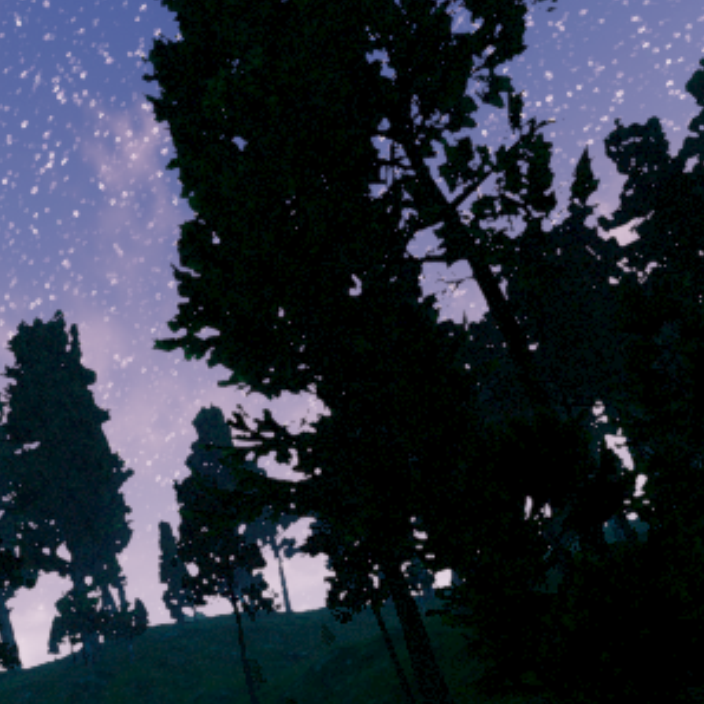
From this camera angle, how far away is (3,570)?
70.7 m

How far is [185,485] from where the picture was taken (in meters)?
77.5

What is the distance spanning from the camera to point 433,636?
6706 cm

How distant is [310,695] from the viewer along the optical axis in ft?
223

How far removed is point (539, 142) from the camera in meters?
41.1

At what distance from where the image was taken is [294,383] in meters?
61.0

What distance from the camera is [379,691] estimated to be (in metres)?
60.6

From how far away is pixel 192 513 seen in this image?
160 feet
